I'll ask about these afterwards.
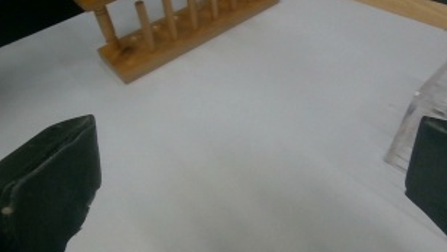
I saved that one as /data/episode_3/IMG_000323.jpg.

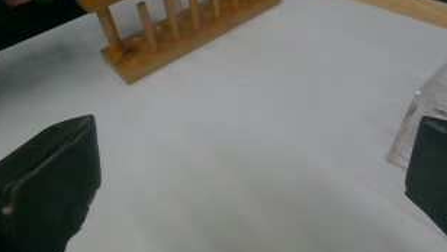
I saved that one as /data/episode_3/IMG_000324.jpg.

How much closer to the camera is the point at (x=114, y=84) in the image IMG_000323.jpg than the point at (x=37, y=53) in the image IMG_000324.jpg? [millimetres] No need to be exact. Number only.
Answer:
63
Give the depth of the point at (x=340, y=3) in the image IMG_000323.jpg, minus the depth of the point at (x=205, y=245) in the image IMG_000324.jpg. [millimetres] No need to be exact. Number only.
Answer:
191
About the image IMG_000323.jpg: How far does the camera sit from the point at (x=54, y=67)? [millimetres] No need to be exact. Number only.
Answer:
375
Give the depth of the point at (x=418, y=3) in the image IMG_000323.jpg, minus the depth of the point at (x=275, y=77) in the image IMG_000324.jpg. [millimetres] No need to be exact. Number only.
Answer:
104
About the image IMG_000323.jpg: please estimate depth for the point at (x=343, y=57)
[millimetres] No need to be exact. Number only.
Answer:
338
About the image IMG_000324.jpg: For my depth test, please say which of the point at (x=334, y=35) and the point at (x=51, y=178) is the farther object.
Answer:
point at (x=334, y=35)
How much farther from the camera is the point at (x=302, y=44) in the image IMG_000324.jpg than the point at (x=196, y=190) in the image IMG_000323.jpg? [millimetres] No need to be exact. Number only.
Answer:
113
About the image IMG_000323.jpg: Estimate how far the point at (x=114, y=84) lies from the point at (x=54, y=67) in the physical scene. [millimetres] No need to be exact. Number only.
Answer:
94
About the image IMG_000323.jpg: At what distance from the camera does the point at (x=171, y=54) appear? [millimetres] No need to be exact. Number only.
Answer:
357
